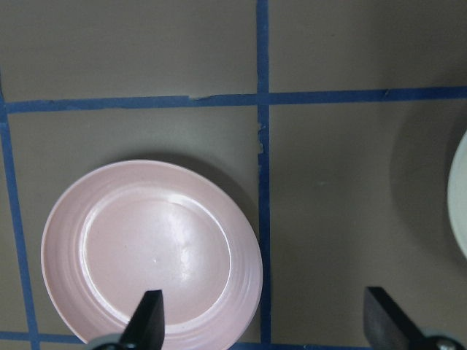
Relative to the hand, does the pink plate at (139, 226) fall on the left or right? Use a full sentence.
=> Compared with the jaws, the pink plate at (139, 226) is off to the left.
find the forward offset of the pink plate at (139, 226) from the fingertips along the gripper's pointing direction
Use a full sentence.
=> To be level with the pink plate at (139, 226), the gripper must still advance 159 mm.
